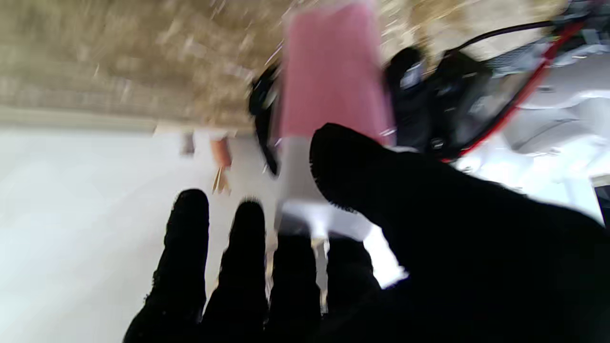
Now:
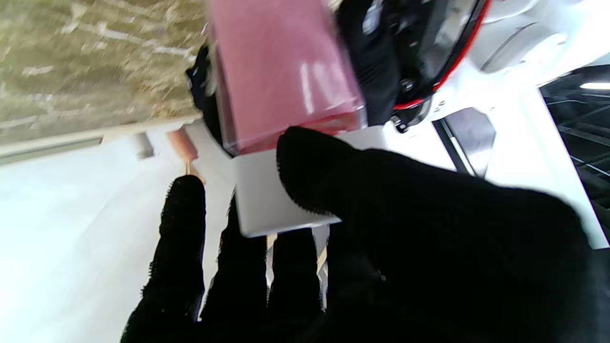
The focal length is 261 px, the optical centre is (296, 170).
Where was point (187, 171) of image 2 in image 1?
[217, 174]
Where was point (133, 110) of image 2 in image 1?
[189, 110]
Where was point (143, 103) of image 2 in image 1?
[200, 106]
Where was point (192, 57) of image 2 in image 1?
[252, 78]
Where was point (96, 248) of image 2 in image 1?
[118, 223]
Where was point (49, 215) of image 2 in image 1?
[91, 182]
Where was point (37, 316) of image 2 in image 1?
[50, 269]
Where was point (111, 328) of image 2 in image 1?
[107, 302]
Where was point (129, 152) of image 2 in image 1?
[174, 147]
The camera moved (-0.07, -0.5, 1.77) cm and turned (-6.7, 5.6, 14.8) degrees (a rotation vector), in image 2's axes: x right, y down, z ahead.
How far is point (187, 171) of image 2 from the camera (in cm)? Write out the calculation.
Same point in image 1: (217, 174)
Lens distortion: small
Corrected for the turn = (217, 174) rotated by (6.7, -5.6, -14.8) degrees = (188, 168)
Parallax in y = 168 - 171 = -3 px, too small to triangulate
Depth by eye ≈ 72.6 cm
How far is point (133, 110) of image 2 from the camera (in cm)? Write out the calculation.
Same point in image 1: (189, 110)
Lens distortion: small
Corrected for the turn = (189, 110) rotated by (6.7, -5.6, -14.8) degrees = (137, 109)
Parallax in x = 137 - 133 = 4 px, too small to triangulate
Depth by eye ≈ 48.9 cm
